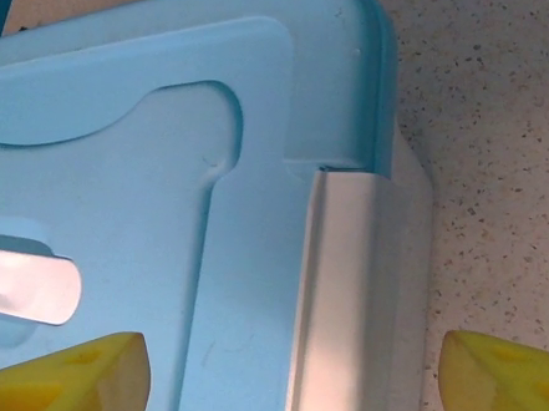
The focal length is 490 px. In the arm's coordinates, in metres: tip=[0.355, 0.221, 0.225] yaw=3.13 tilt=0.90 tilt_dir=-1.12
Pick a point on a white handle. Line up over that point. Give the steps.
White handle: at (5, 280)
Where the gripper would land: (363, 351)
Offset right in the picture ≈ -0.155 m
Offset up in the picture ≈ 0.026 m
Picture right, in the arm's axes = (cos(yaw), sin(yaw)) = (cos(3.13), sin(3.13)) = (-1.000, 0.012)
Picture up, in the arm's axes = (-sin(yaw), cos(yaw)) = (-0.012, -1.000)
Move = offset right × picture right + offset up × picture up = -0.155 × (-1.000, 0.012) + 0.026 × (-0.012, -1.000) = (0.155, -0.028) m
New position = tip + move = (0.355, 0.221) + (0.155, -0.028) = (0.510, 0.193) m
Distance to move = √(0.155² + (-0.028)²) = 0.158 m
Lined up before the move (within 0.02 m)? 0.158 ≥ 0.02, so no
